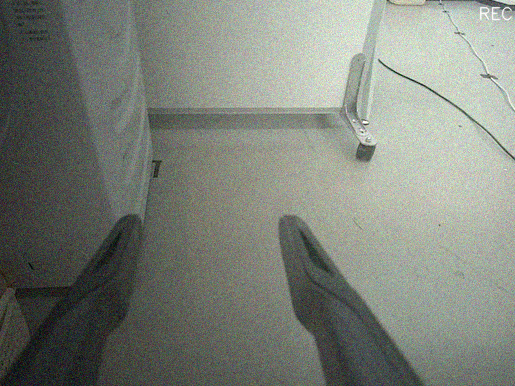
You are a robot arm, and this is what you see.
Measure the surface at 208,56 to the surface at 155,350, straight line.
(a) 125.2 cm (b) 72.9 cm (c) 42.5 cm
b
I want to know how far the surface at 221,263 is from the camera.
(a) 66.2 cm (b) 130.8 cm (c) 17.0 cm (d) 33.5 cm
a
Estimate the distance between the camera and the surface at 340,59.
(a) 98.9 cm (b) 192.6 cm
a
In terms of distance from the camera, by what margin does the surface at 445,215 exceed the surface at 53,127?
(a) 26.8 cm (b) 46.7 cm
b
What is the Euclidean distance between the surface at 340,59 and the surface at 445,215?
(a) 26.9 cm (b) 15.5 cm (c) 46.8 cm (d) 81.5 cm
c
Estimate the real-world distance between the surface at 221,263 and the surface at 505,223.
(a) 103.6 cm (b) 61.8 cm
b
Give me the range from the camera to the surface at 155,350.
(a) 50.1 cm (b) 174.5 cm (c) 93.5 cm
a
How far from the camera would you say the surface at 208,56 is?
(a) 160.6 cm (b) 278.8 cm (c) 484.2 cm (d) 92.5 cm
d
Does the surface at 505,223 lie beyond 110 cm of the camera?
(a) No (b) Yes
a
